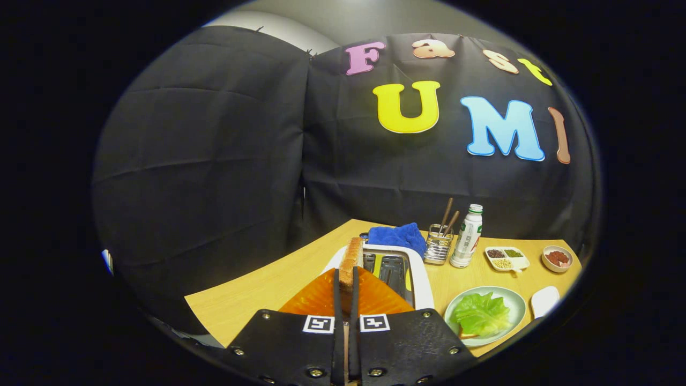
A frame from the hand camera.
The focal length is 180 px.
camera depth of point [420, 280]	6.3 in
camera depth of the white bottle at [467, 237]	15.1 in
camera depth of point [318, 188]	40.4 in
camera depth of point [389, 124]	28.6 in
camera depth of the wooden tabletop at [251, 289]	12.3 in
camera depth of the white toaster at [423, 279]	6.4 in
